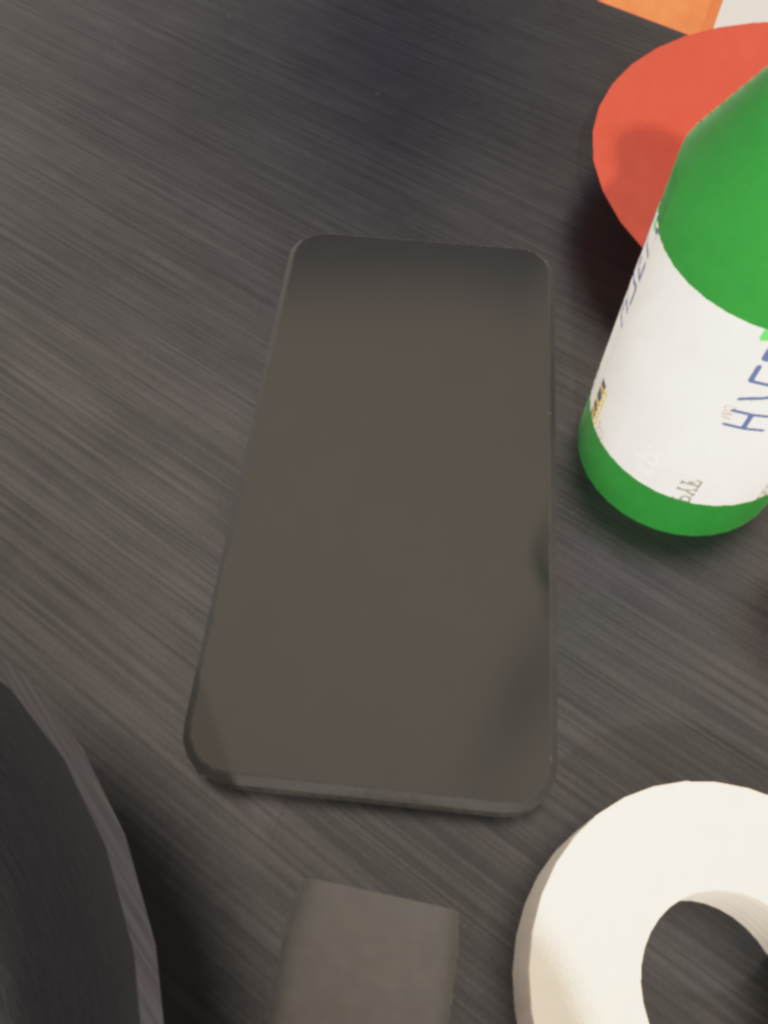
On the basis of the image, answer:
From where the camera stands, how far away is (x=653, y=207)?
9.64 inches

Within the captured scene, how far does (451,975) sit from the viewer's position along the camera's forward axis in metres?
0.147

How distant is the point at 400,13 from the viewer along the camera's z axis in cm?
31.8

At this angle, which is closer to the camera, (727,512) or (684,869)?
(684,869)

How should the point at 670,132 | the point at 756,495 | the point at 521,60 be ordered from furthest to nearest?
the point at 521,60 > the point at 670,132 > the point at 756,495

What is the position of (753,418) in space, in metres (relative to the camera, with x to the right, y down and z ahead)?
(0.073, -0.018, 0.162)

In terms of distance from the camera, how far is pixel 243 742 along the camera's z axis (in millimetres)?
168

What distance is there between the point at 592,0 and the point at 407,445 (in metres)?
0.234

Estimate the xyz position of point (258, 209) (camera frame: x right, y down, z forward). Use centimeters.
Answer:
(-4.0, -9.6, 26.1)

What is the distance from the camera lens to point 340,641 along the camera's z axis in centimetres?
17.9

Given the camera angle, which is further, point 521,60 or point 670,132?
point 521,60

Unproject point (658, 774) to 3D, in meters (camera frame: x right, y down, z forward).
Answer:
(0.058, 0.056, 0.173)

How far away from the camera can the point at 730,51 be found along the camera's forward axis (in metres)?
0.279

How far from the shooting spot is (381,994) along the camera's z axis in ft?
0.470

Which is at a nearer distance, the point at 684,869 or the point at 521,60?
the point at 684,869

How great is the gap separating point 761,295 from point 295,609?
0.364ft

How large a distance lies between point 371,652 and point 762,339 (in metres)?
0.098

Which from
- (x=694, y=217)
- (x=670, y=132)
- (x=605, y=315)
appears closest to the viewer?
(x=694, y=217)

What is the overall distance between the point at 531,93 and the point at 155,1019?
29.7 cm

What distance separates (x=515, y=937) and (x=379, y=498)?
0.320 feet

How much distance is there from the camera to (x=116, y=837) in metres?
0.121

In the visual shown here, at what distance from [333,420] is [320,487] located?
20 mm

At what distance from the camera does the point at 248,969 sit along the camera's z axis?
0.154 metres
